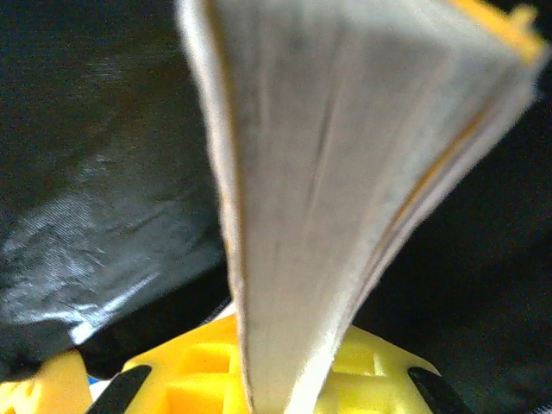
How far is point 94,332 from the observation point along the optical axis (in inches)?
5.83

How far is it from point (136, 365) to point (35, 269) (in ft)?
0.251

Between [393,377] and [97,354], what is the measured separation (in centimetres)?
14.7

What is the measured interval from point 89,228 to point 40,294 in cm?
3.3

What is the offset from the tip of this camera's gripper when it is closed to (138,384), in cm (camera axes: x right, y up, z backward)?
(-2.5, 0.3, 3.6)

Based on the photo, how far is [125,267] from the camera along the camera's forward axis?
13.1 cm

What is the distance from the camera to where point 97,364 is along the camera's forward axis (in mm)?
158

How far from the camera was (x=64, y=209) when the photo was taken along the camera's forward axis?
108mm

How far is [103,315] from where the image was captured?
5.42 inches

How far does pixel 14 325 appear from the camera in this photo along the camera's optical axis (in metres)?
0.124

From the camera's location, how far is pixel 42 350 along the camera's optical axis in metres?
0.139

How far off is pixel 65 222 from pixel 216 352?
0.242 ft

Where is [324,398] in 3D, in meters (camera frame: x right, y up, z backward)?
(0.008, -0.032, -0.055)

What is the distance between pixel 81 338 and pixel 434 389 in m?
0.145

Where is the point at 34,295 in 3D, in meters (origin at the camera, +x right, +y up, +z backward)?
(-0.087, -0.033, -0.121)

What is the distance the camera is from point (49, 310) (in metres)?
0.128

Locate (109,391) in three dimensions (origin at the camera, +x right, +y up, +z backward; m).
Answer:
(-0.027, -0.031, -0.056)

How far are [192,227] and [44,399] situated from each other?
0.095 m

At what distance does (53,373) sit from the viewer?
14.4cm
